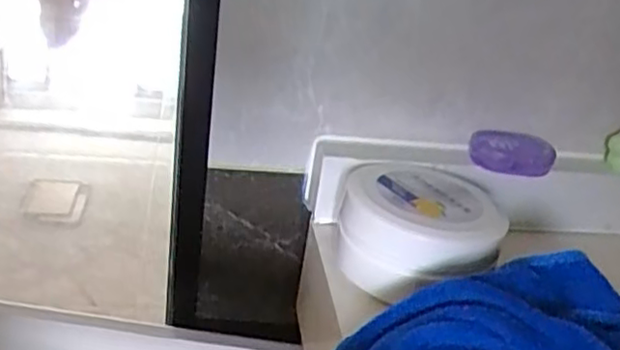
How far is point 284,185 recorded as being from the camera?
1.599 ft

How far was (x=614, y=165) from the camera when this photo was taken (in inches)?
19.80

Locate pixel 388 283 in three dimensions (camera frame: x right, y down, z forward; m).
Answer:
(0.047, 0.065, 0.397)

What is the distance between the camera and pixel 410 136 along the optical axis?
0.499 meters

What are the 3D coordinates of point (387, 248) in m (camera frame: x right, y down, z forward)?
(0.046, 0.044, 0.391)

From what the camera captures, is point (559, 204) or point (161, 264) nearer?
point (559, 204)

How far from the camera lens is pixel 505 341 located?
31.2cm

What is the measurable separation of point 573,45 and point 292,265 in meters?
0.267

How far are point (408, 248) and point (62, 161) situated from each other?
93.00 inches

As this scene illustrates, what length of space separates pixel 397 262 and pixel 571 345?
0.113 metres

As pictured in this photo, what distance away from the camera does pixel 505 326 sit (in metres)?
0.315

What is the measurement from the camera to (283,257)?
53.0 centimetres

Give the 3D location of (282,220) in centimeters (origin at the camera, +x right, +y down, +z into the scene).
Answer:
(-2.1, 3.5, 50.9)

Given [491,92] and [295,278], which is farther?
[295,278]

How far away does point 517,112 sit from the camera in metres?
0.486

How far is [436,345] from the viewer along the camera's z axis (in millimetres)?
323

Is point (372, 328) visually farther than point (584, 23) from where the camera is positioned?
No

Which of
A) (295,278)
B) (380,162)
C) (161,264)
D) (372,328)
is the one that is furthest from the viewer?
(161,264)

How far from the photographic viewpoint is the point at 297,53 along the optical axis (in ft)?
1.585

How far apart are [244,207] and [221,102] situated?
0.272ft

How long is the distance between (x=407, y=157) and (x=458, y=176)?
0.040 metres

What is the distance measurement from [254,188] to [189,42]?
0.122 m

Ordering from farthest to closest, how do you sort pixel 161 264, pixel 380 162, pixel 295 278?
pixel 161 264, pixel 295 278, pixel 380 162
